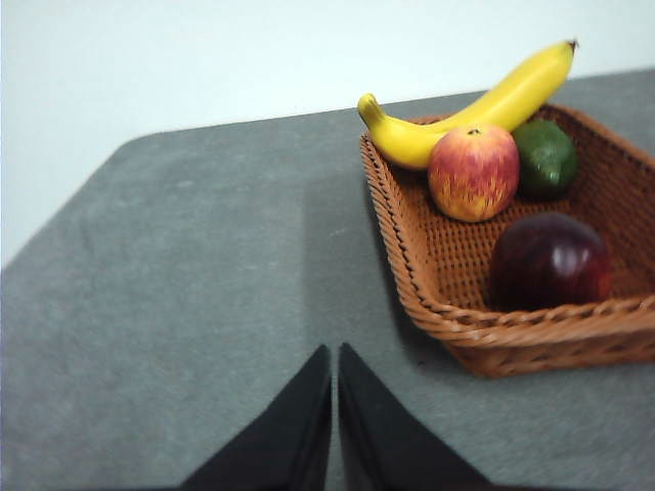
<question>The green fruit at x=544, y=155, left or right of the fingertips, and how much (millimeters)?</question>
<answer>Looks like 162mm to the right.</answer>
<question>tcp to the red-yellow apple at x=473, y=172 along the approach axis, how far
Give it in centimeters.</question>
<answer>23.4cm or so.</answer>
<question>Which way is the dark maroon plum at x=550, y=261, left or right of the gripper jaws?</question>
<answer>Right, I think.</answer>
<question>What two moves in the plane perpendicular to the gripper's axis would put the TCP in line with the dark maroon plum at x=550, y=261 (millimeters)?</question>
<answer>Move 112mm to the right and 22mm down.</answer>
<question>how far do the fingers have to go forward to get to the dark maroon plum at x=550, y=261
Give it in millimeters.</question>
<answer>The dark maroon plum at x=550, y=261: 122mm.</answer>
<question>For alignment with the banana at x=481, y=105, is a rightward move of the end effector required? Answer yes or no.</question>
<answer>yes</answer>
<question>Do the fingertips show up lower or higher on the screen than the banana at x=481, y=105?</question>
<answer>The fingertips are lower in the photo.</answer>
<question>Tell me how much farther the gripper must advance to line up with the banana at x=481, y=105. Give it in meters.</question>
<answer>Looks like 0.319m.</answer>
